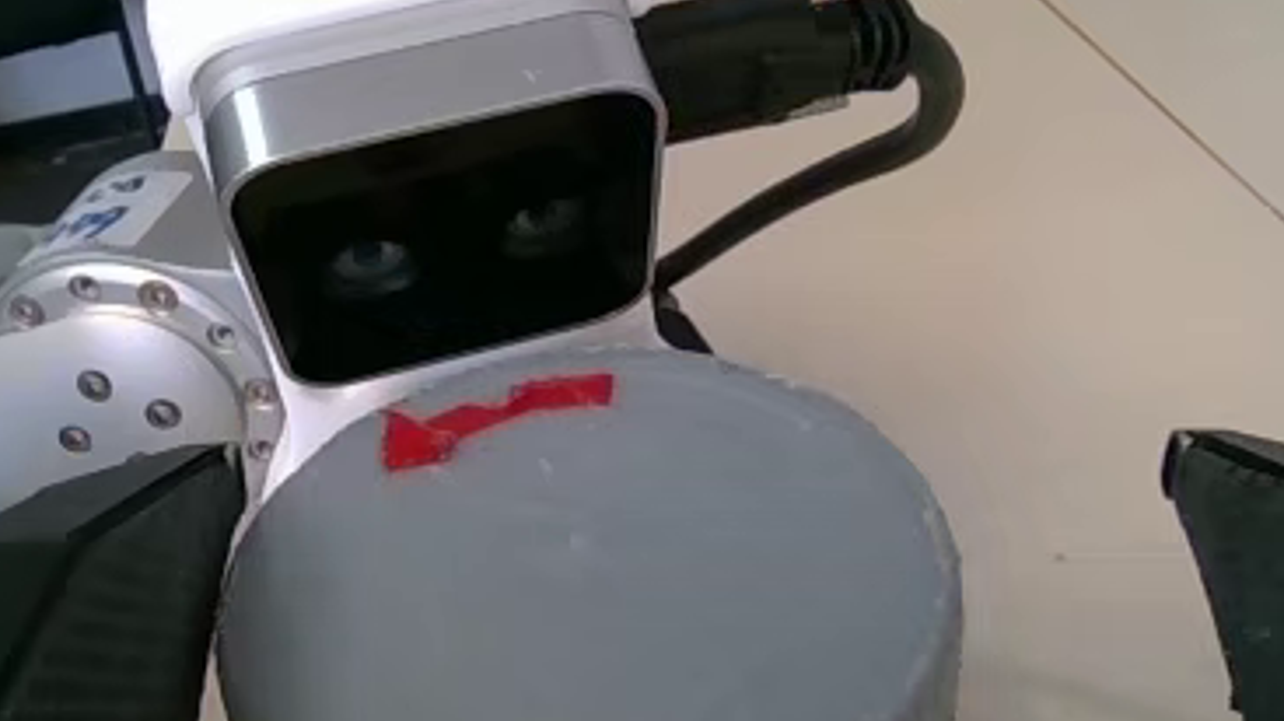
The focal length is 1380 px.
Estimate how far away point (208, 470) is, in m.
0.093
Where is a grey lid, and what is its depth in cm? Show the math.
Pixel: (593, 687)
Edge pixels: (222, 656), (956, 656)
Size in pixels = 956 - 222 = 734 px
Actual size ≈ 4.5 cm
Distance from the camera = focal length * actual size / size in pixels = 1380 * 4.5 / 734 = 8.5 cm
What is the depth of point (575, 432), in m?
0.096
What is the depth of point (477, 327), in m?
0.143
